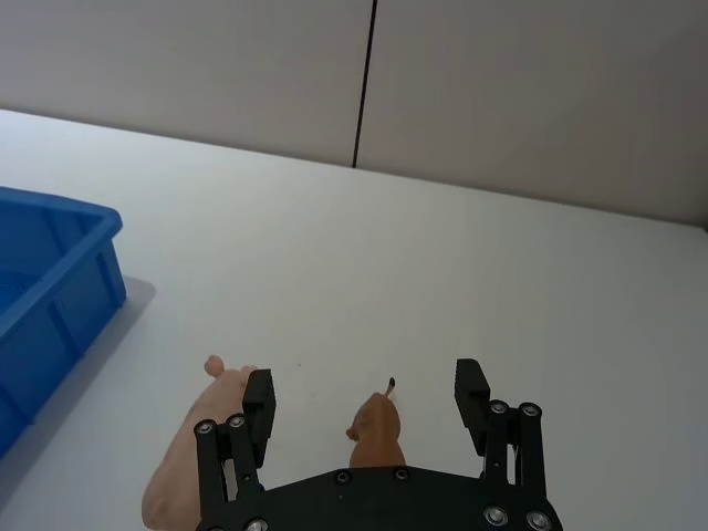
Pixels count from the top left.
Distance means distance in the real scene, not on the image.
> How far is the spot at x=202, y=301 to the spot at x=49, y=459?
13.6 cm.
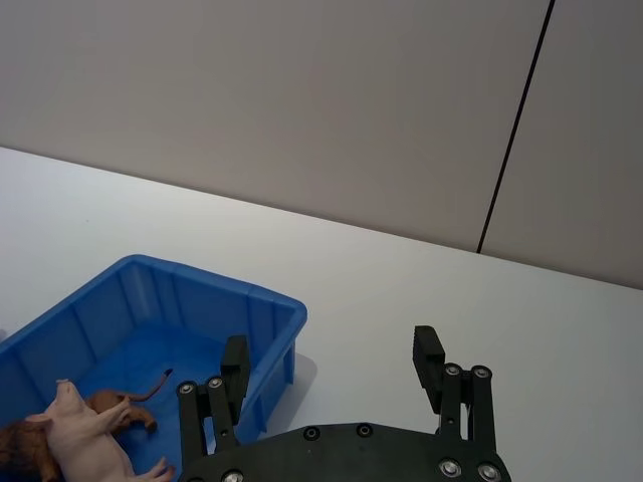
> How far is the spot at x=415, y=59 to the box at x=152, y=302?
36.8 cm.
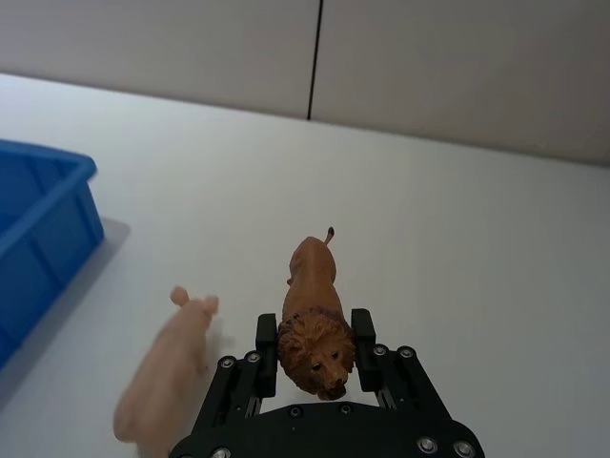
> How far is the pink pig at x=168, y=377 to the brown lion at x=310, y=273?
8.9 cm.
